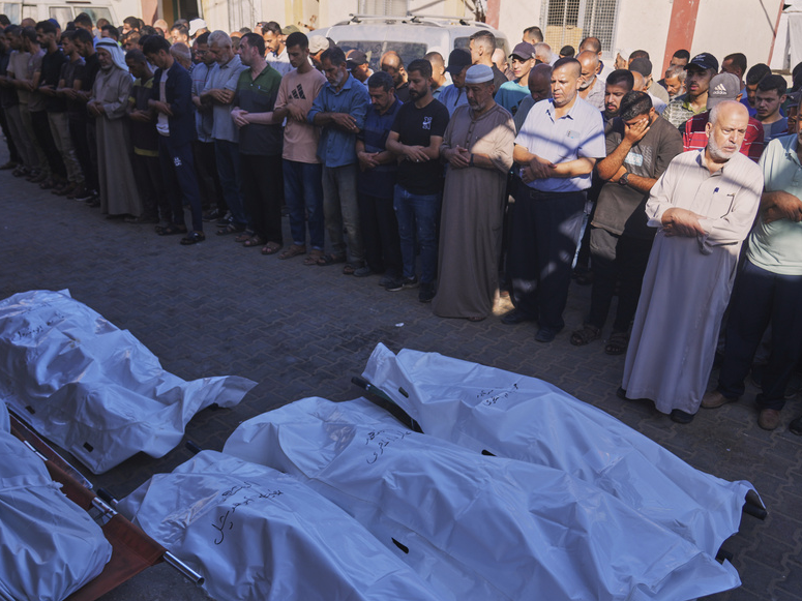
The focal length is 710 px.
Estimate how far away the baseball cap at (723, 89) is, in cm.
403.0
